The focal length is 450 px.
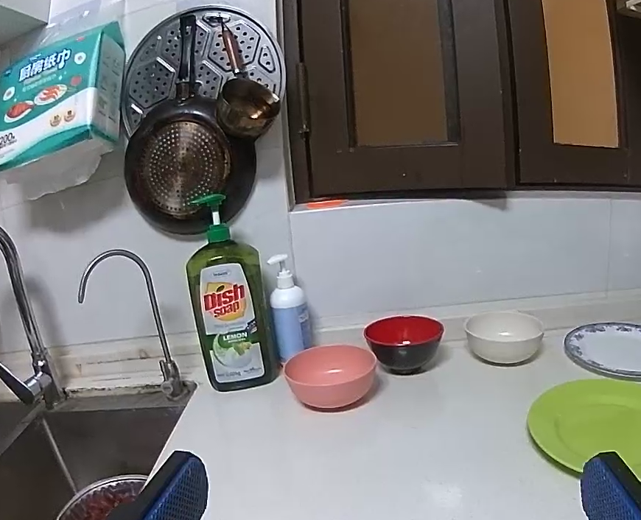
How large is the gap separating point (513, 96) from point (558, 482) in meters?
0.652

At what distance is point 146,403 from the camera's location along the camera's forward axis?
68.5 centimetres

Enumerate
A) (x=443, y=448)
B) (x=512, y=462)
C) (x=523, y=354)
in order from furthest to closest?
(x=523, y=354), (x=443, y=448), (x=512, y=462)

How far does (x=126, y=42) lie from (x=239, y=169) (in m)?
0.329

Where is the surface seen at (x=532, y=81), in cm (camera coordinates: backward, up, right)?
(-72.4, 34.4, 37.1)

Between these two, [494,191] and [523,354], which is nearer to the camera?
[523,354]

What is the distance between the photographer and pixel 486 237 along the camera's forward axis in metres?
0.726

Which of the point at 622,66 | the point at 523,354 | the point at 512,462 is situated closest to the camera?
the point at 512,462

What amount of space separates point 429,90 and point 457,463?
1.977ft

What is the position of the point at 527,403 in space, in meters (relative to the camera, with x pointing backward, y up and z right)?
(-0.514, -0.182, 0.263)

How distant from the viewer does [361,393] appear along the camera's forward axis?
22.29 inches

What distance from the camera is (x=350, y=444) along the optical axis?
490mm

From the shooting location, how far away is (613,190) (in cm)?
75.5

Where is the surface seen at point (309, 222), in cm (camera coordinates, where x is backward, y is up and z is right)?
(-73.3, 6.1, -1.9)

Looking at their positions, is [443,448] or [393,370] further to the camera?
[393,370]

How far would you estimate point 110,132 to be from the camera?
64.8 centimetres

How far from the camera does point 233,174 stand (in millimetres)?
687

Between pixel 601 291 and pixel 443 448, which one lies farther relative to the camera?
pixel 601 291

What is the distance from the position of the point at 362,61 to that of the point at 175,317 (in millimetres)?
550

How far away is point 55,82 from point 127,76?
0.428 ft

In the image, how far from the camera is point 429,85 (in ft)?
2.416

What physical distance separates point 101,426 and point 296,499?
457 mm

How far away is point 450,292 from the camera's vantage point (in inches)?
29.46
